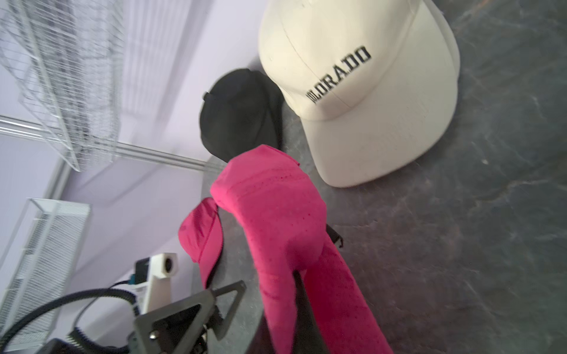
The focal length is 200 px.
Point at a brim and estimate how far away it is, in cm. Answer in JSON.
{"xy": [363, 144], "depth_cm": 20.9}
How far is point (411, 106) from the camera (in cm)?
17.4
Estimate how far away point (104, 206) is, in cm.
61.1
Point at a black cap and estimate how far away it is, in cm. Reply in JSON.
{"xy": [241, 112], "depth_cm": 34.5}
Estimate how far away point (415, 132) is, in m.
0.170
